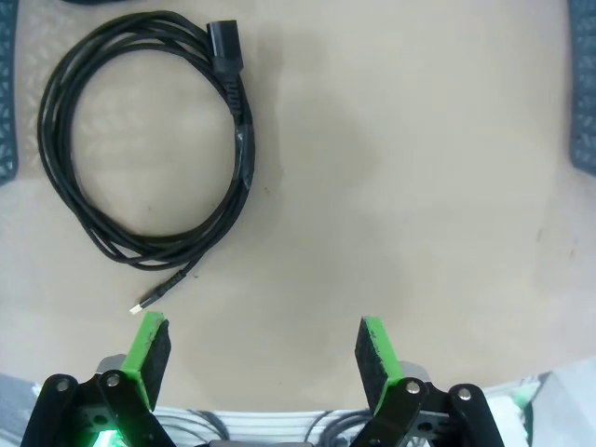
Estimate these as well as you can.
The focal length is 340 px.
Depth reading at the surface at column 244, row 292 in centimetres?
25.1 cm.
how far away is the surface at column 528, row 276 from the camera in this shot
I need it in centimetres.
25.7 cm.
How far does the camera sit from the surface at column 358, row 206 in centimetres?
22.7 cm.
what depth is the surface at column 244, row 393 at
I need it in centimetres.
29.7 cm.
Distance of the surface at column 467, row 47 from the lens in centimetres?
18.5 cm.
